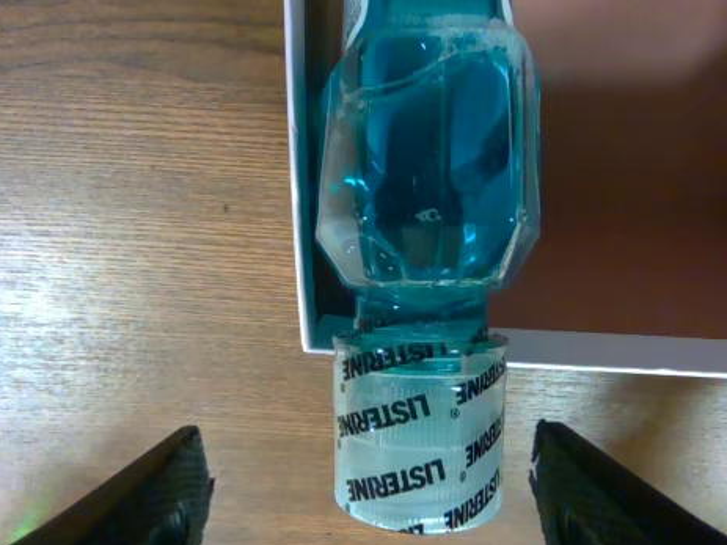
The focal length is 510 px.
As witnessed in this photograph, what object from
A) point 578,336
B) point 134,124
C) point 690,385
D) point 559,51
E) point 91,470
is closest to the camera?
point 578,336

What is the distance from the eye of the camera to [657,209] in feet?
0.621

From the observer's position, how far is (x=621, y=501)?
0.064 meters

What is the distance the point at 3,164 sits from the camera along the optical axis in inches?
7.74

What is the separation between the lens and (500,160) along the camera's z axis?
0.078m

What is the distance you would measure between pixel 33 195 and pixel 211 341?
0.300 feet

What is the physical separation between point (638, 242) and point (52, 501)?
32.9 centimetres

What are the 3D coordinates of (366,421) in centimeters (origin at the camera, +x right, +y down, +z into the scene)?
(0.1, 2.4, 8.3)

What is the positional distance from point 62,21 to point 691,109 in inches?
8.49

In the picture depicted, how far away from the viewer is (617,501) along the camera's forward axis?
0.064 metres

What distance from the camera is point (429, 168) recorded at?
0.078m

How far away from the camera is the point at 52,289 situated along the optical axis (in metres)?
0.223

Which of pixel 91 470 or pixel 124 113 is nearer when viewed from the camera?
pixel 124 113

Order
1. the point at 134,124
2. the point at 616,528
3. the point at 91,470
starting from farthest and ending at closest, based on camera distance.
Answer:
the point at 91,470
the point at 134,124
the point at 616,528

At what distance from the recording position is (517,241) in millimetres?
82

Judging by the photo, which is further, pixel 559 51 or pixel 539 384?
pixel 539 384

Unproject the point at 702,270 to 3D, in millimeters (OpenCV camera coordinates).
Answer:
(109, -1, 159)

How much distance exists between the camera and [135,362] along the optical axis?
23.9 centimetres

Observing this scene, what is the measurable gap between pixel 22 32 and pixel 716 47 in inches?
9.12

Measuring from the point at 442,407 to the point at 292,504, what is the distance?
0.768 feet

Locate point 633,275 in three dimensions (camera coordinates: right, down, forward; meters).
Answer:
(0.083, 0.001, 0.155)

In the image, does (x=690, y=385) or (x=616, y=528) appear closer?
(x=616, y=528)

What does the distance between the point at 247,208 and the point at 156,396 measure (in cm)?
11.3
